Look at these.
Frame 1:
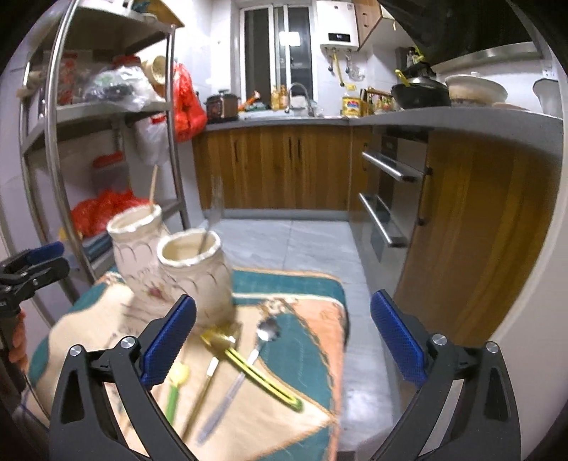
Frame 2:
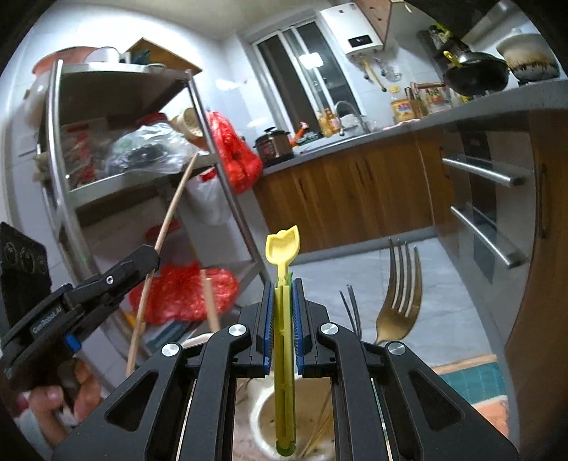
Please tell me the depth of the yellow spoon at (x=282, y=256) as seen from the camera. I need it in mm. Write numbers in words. one hundred thirty-six millimetres
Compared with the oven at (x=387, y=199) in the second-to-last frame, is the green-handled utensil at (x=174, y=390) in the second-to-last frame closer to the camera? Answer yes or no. yes
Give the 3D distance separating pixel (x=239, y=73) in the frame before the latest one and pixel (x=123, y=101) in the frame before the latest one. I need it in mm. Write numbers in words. one thousand eight hundred thirteen millimetres
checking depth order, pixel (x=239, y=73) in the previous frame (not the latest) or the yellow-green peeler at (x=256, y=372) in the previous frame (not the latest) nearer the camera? the yellow-green peeler at (x=256, y=372) in the previous frame (not the latest)
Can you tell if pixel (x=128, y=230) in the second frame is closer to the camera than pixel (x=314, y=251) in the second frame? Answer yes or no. yes
